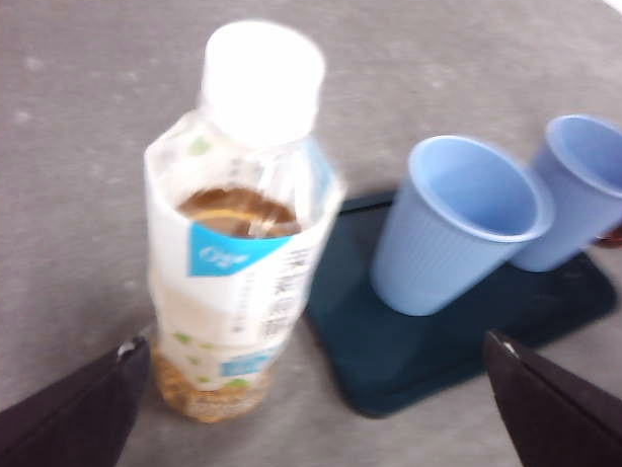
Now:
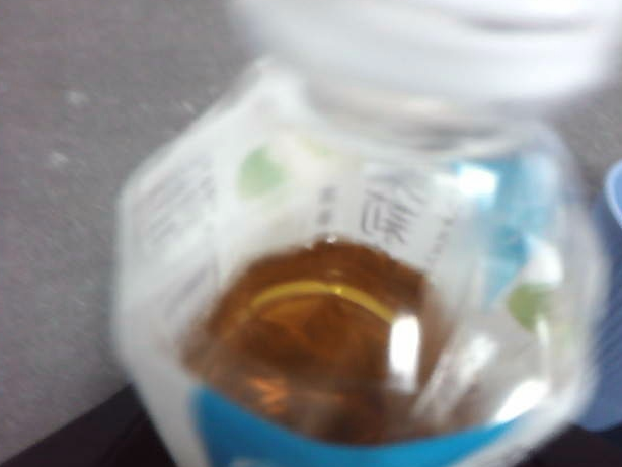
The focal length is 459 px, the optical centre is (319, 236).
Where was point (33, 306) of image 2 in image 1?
[15, 231]
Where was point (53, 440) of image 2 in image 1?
on the gripper
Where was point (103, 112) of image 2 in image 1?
[58, 75]
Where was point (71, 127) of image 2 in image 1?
[31, 87]
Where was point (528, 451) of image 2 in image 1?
on the gripper
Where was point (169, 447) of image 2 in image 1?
on the gripper
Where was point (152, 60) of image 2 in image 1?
[99, 28]
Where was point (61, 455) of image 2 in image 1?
on the gripper
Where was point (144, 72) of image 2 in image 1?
[92, 39]
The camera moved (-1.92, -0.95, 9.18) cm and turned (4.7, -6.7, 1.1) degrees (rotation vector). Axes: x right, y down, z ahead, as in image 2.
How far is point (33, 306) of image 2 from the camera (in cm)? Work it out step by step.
Match in image 1: (15, 231)
Lens distortion: small
Corrected for the turn = (15, 231) rotated by (-4.7, 6.7, -1.1) degrees = (87, 273)
Disparity in x = 87 - 33 = 54 px
Pixels from centre = 87 - 319 = -232 px
Depth = (focal length × move right - pixels from centre × move ahead) / disparity = (459 × (-1.92) - (-232) × 9.18) / 54 = (-881.28 - (-2129.76)) / 54 = 1248.48 / 54 = 23.1 cm
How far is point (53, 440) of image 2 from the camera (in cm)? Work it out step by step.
Match in image 1: it moves with the camera, so can't triangulate
Depth ≈ 7.5 cm
